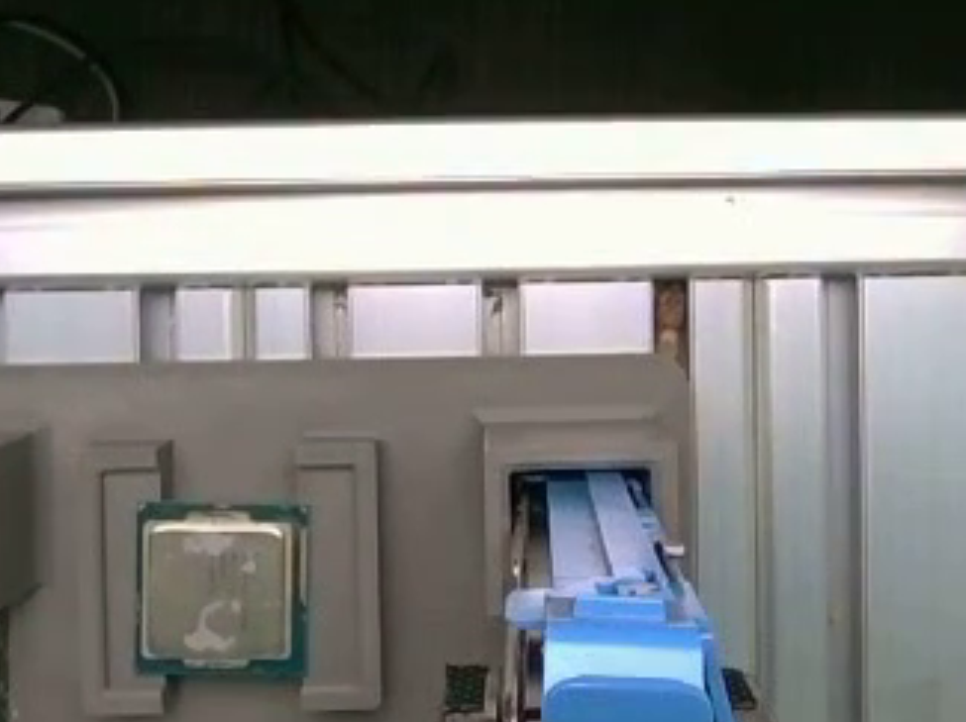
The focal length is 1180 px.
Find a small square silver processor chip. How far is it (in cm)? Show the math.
Pixel: (221, 568)
Edge pixels: (221, 509), (221, 672)
Span in the image = 672 − 509 = 163 px
Physical span ≈ 3.6 cm
Distance = focal length × physical span ÷ span in the image = 1180 × 3.6 ÷ 163 = 26.1 cm
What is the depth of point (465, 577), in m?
0.265
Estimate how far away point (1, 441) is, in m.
0.249
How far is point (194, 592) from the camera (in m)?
0.252
